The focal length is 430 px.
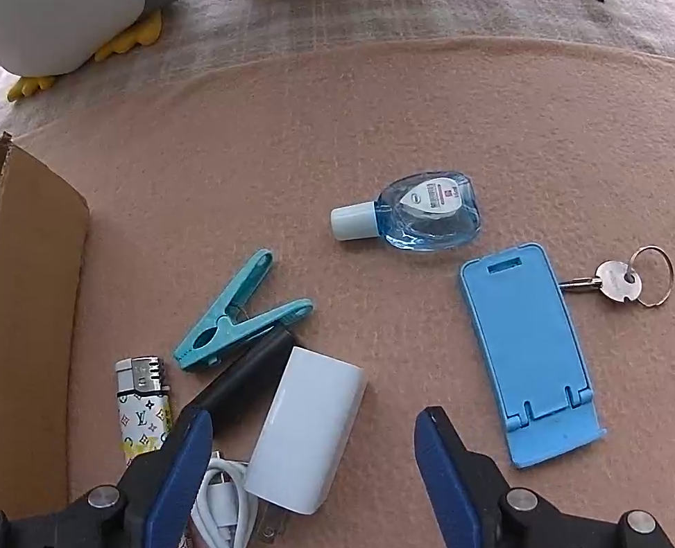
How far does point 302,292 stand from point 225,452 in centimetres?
6.6

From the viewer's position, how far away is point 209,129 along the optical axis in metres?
0.195

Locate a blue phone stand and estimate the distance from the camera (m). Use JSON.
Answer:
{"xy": [532, 350], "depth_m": 0.134}

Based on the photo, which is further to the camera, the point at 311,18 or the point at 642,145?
the point at 311,18

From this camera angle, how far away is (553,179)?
15.8 cm

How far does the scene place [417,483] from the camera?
0.430 feet

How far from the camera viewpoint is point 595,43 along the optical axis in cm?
17.6

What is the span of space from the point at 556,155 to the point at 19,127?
33.2 cm

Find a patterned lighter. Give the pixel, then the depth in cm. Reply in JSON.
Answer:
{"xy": [143, 405], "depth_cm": 14.6}

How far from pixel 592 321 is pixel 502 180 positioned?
66 mm

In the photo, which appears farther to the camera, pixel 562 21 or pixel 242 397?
pixel 562 21

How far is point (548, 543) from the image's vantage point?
59 millimetres

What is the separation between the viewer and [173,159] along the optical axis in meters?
0.192

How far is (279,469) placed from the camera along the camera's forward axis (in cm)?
11.3

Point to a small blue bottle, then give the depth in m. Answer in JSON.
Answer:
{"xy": [414, 211], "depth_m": 0.148}

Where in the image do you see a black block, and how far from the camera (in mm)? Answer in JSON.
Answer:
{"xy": [248, 384], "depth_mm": 141}

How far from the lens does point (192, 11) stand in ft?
0.784

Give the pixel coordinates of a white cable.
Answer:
[234,544]

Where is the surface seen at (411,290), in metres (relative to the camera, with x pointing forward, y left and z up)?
(0.154, -0.027, -0.006)

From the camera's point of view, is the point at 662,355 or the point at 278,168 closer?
the point at 662,355

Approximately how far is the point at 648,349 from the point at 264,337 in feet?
0.473

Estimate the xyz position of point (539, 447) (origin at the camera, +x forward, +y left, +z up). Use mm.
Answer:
(124, -69, -57)

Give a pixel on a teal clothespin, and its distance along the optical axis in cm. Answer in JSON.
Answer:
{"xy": [234, 315], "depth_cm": 15.6}
